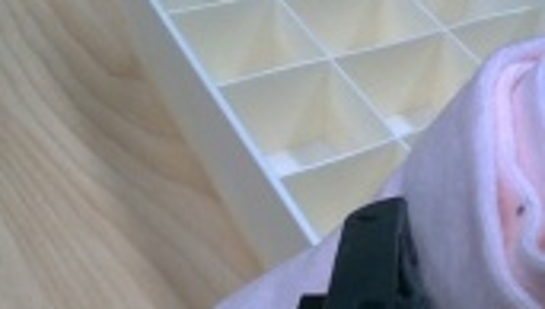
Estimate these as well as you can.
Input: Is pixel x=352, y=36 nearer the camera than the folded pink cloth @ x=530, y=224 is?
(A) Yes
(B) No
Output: B
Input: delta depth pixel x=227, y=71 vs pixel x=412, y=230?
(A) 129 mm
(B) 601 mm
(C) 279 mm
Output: C
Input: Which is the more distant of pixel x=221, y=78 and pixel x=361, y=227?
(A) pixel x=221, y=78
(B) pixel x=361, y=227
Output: A
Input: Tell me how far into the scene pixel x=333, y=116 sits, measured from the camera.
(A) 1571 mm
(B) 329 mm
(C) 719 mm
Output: B
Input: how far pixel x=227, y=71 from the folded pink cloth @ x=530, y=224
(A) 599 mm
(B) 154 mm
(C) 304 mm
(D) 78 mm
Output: C
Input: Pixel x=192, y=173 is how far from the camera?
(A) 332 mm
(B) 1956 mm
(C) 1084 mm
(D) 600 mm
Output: A
